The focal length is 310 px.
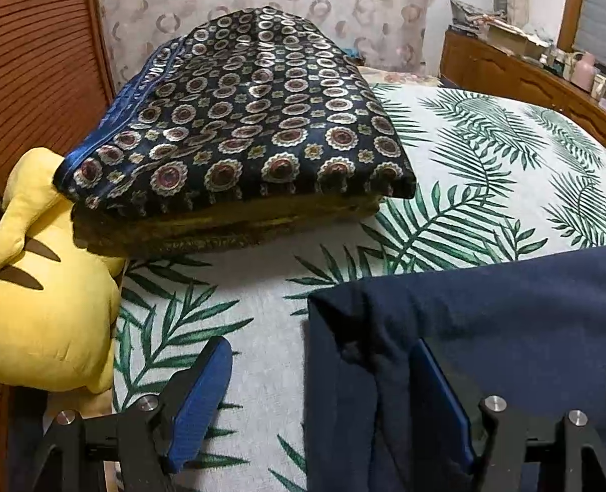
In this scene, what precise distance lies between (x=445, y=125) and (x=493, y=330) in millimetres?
223

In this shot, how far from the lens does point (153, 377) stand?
109 millimetres

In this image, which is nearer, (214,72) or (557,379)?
(557,379)

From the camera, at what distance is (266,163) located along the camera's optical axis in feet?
0.380

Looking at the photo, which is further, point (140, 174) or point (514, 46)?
point (514, 46)

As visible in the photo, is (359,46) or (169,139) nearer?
(169,139)

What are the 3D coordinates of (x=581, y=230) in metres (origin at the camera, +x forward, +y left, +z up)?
(0.169, -0.215, 0.016)

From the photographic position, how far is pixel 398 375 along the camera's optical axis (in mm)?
104

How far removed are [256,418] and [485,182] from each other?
0.699 ft

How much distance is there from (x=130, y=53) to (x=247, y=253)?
80.26 inches

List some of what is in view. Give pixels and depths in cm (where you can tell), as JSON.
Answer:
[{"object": "folded patterned blanket", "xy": [249, 128], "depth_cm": 14.0}, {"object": "yellow plush toy", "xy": [44, 288]}]

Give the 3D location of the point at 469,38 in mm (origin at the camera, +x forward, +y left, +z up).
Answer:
(1431, -1019, 1345)

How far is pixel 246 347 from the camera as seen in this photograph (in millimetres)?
119

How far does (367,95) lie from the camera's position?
0.164 metres

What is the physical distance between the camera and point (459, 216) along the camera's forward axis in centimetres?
17.2

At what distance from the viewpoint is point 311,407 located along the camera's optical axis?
0.099m

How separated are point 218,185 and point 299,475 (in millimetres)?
110

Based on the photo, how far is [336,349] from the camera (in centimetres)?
11.5
